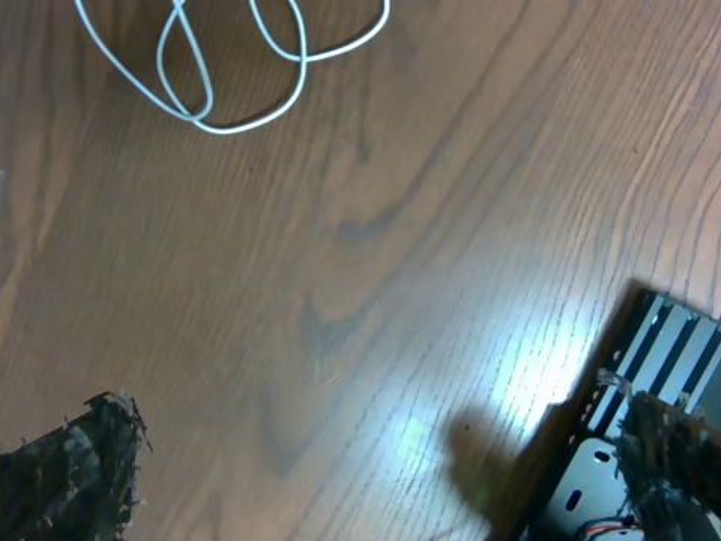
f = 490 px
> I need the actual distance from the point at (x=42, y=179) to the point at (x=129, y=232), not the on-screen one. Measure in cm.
6.9 cm
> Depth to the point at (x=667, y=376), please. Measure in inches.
12.9 in
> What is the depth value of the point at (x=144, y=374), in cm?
34.7 cm
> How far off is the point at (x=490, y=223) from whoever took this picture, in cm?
33.2 cm
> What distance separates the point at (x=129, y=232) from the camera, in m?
0.336 m
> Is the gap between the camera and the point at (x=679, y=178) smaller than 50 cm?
Yes
